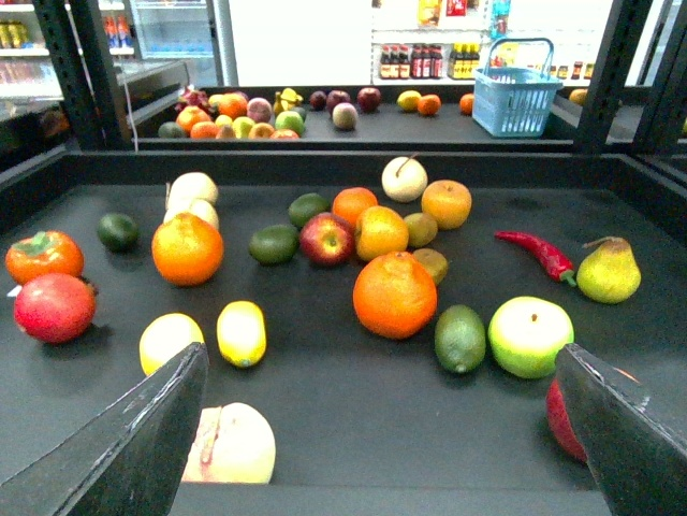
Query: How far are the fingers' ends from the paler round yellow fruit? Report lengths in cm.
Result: 40.6 cm
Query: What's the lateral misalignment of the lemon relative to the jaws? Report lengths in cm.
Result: 12.2 cm left
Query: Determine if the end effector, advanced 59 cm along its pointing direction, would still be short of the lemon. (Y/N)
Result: N
